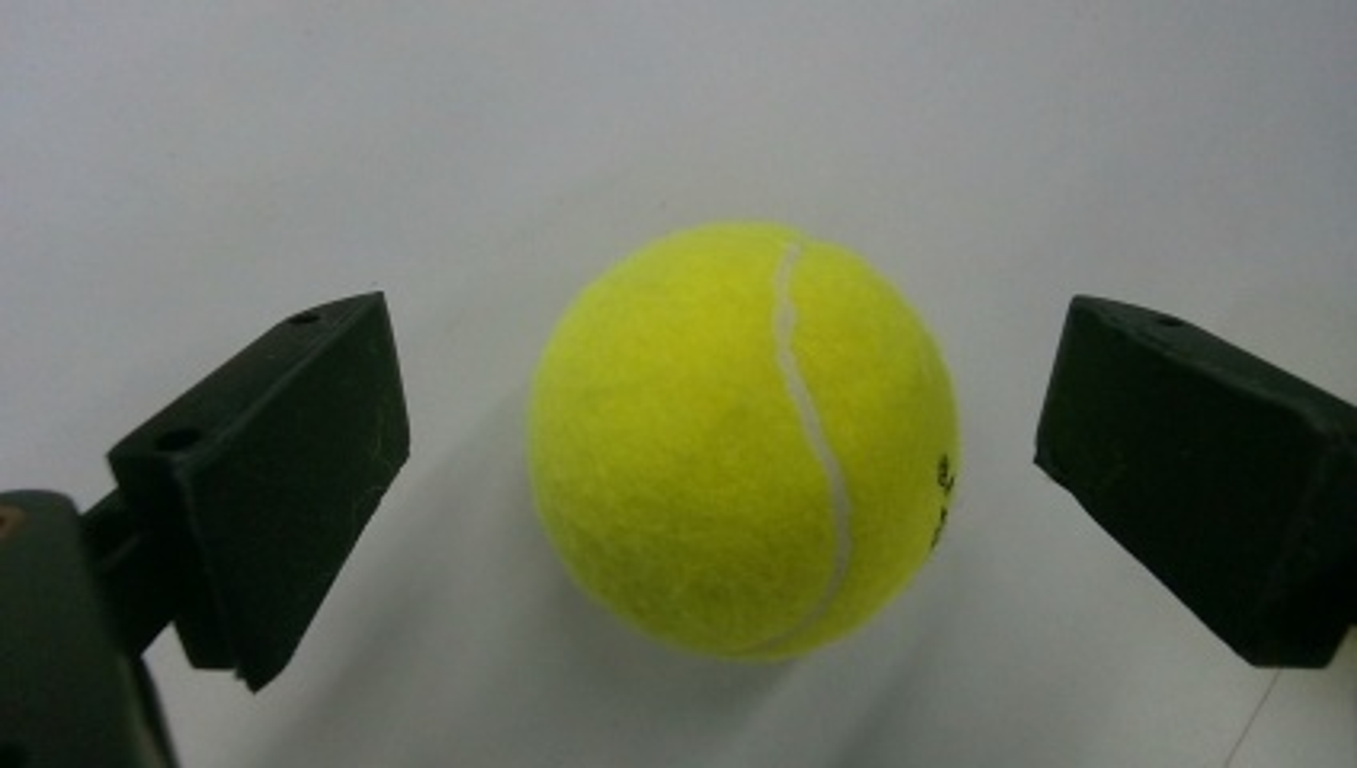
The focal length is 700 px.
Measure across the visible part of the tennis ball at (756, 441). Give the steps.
Real size ≈ 5.7 cm
Edges: (529, 441), (955, 441)
Size in pixels = 955 − 529 = 426 px
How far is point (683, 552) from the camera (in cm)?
8.2
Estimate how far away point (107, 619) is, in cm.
4.9
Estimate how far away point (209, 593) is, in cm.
6.3
